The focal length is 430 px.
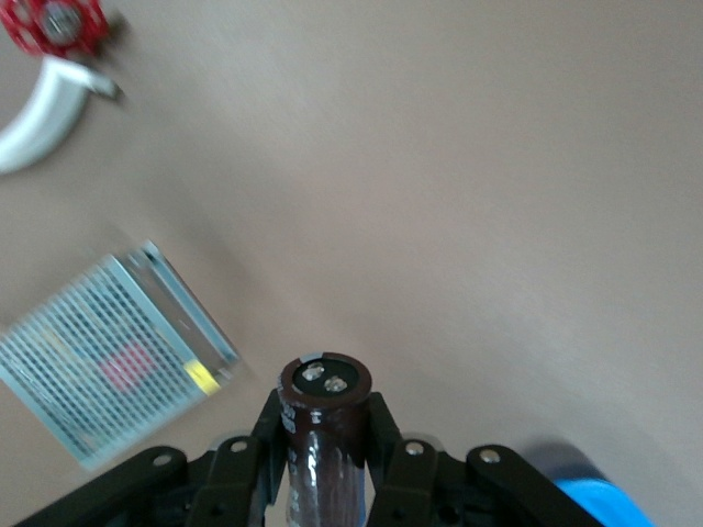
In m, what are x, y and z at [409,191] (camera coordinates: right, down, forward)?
(0.036, -0.050, 0.281)

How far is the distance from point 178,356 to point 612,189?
30.0 centimetres

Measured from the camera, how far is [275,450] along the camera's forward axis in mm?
132

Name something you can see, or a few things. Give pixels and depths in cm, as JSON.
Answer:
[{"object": "electrolytic capacitor", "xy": [322, 423], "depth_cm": 12.9}]

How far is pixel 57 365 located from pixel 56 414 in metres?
0.034

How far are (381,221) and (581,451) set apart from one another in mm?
232

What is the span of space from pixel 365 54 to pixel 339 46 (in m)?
0.016

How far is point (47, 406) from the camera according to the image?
0.889ft

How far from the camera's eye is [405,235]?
0.286 metres

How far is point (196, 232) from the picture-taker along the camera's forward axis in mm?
284

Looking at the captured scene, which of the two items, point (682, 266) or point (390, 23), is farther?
point (682, 266)

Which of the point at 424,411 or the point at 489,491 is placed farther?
the point at 424,411

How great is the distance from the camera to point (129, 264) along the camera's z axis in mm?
255

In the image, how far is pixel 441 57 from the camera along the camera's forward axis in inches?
10.41

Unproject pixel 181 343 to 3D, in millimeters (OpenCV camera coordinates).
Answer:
(-105, 46, 258)

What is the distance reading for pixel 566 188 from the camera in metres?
0.281

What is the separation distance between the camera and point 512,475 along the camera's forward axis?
0.337 ft

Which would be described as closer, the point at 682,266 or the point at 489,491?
the point at 489,491
